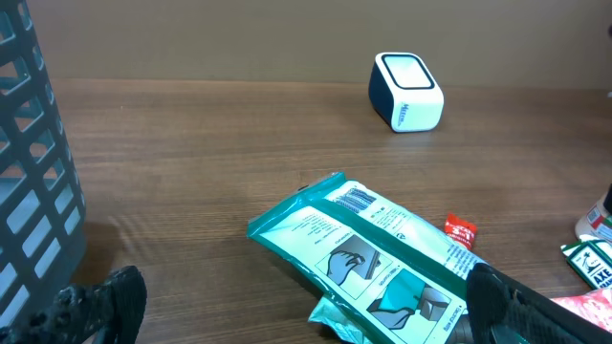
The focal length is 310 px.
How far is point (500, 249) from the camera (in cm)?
31.9
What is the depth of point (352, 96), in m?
0.580
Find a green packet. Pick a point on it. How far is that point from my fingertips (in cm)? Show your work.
Where the fingertips would meet: pixel (304, 282), depth ≈ 9.5 cm
Green packet: pixel (335, 227), depth ≈ 27.2 cm
Ahead = object depth − fingertip depth = 27.2 − 9.5 = 17.7 cm
Right of the fingertips ≈ 2.5 cm
Down from the fingertips ≈ 1.5 cm
Total distance = √(ahead² + right² + down²) = √(17.7² + 2.5² + 1.5²) = 17.9 cm
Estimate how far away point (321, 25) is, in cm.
55.6
